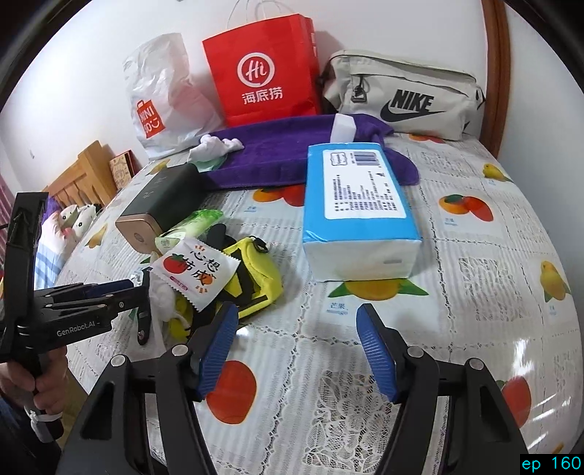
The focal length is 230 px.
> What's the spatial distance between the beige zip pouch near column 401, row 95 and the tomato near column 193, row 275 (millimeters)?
about 460 millimeters
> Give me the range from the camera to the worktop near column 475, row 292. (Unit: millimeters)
about 157 millimeters
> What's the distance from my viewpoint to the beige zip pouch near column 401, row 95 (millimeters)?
about 328 millimeters
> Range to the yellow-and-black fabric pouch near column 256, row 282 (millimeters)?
about 181 millimeters
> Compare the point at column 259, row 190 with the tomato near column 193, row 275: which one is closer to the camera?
the tomato near column 193, row 275
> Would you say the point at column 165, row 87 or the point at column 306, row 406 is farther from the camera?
the point at column 165, row 87
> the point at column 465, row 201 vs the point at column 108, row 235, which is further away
the point at column 108, row 235
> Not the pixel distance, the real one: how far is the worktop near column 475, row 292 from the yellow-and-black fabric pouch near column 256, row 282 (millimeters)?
about 201 millimeters
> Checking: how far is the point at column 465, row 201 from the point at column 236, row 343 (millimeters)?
about 315 millimeters
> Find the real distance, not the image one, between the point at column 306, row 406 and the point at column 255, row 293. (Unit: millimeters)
about 97 millimeters
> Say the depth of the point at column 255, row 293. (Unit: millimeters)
about 177 millimeters
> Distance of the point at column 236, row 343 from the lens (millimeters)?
about 168 millimeters
